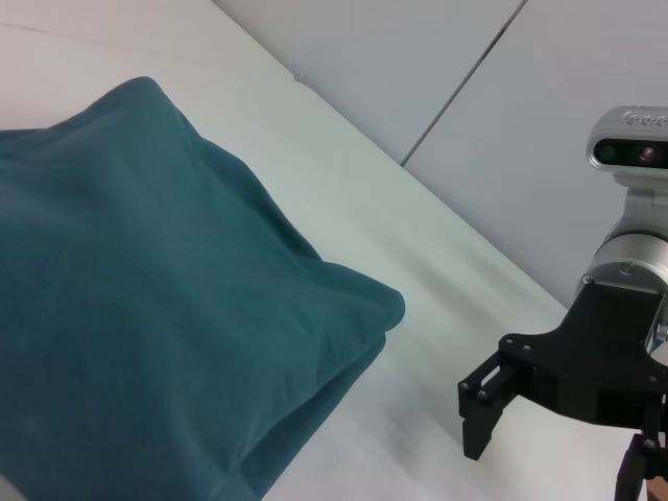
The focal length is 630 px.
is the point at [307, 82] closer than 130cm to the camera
Yes
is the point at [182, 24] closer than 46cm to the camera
No
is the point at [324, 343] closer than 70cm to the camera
Yes
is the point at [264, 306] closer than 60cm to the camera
Yes
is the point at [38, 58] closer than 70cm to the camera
Yes
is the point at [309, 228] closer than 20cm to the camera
No
